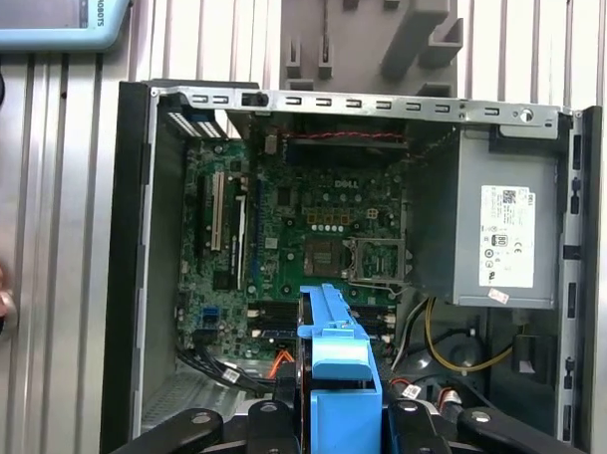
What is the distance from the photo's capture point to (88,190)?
462 mm

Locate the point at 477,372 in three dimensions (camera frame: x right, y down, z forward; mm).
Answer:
(195, 164, 438)

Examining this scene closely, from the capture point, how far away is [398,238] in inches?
17.27

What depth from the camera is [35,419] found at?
0.454 m

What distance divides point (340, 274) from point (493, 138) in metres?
0.211

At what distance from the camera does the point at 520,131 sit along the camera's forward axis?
29.3 cm

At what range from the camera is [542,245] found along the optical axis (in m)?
0.302

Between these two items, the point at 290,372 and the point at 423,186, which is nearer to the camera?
the point at 290,372

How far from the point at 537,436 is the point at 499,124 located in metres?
0.249

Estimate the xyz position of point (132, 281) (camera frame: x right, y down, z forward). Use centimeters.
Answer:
(-12.3, 3.9, 28.4)

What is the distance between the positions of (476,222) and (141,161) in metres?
0.256

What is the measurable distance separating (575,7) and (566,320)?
40.3cm

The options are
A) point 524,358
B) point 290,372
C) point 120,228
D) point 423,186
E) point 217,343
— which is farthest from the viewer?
point 217,343

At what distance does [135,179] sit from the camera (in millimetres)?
286

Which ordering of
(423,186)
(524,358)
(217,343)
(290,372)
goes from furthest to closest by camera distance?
1. (217,343)
2. (423,186)
3. (524,358)
4. (290,372)

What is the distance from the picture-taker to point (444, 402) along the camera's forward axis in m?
0.378

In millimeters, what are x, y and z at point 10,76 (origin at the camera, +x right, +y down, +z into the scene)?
(-347, -179, 466)

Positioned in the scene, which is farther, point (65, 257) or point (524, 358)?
point (65, 257)

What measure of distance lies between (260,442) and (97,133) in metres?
0.468

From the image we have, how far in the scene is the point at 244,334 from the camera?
1.435ft

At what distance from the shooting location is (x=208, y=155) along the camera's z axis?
445 millimetres

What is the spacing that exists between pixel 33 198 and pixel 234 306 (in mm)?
271

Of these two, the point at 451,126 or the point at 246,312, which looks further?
the point at 246,312
